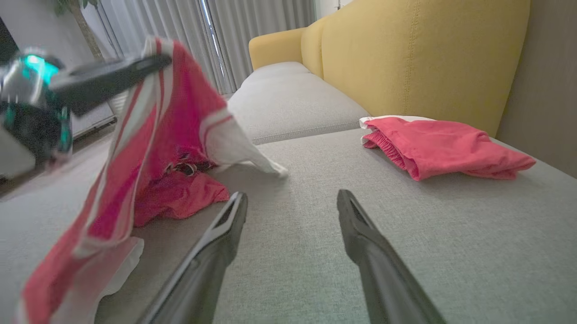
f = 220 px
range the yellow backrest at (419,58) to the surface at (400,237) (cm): 49.0
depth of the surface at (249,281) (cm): 19.4
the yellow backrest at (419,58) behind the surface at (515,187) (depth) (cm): 25.9
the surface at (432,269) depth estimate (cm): 18.1
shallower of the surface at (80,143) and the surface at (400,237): surface at (400,237)
